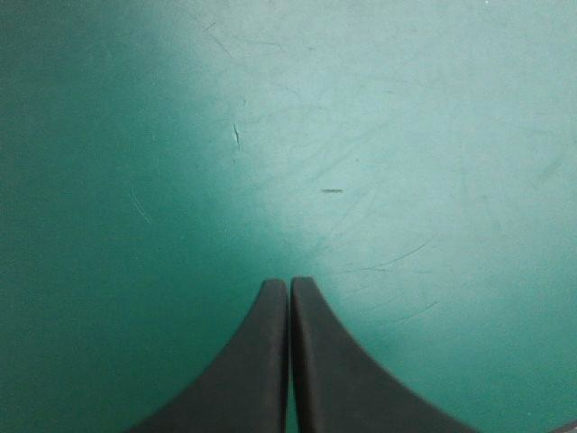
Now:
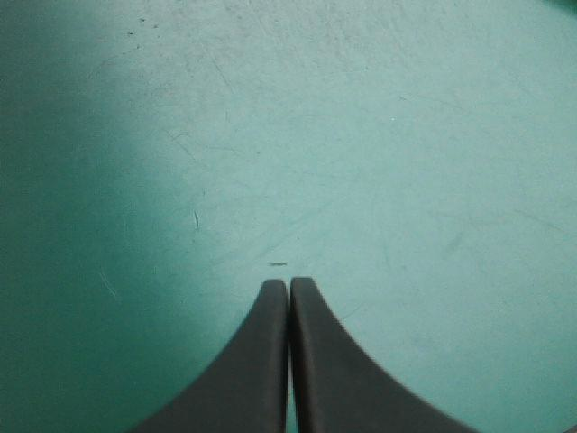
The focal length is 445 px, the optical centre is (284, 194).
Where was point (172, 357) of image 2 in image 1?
[215, 290]
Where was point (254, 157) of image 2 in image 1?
[305, 55]
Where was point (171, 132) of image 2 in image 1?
[202, 20]
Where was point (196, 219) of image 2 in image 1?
[235, 134]
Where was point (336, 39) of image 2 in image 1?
out of view
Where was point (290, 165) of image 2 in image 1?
[350, 66]
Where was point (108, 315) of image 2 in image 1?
[143, 242]
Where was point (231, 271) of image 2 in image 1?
[278, 197]
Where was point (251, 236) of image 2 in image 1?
[302, 157]
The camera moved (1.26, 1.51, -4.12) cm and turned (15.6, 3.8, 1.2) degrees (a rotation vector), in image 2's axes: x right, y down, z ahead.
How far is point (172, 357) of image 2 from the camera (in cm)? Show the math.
Same point in image 1: (215, 290)
Lens distortion: small
Without the rotation = (215, 290) rotated by (-15.6, -3.8, -1.2) degrees = (179, 433)
Shift in y = 433 - 357 = 76 px
Pixels from centre = 433 - 194 = 239 px
Depth = (focal length * move down - pixels from centre * move ahead) / shift = (445 * 1.51 - 239 * (-4.12)) / 76 = (671.95 - (-984.68)) / 76 = 1656.63 / 76 = 21.8 cm
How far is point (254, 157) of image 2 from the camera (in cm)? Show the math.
Same point in image 1: (305, 55)
Lens distortion: small
Without the rotation = (305, 55) rotated by (-15.6, -3.8, -1.2) degrees = (273, 180)
Shift in y = 180 - 157 = 23 px
Pixels from centre = 180 - 194 = -14 px
Depth = (focal length * move down - pixels from centre * move ahead) / shift = (445 * 1.51 - (-14) * (-4.12)) / 23 = (671.95 - 57.68) / 23 = 614.27 / 23 = 26.7 cm
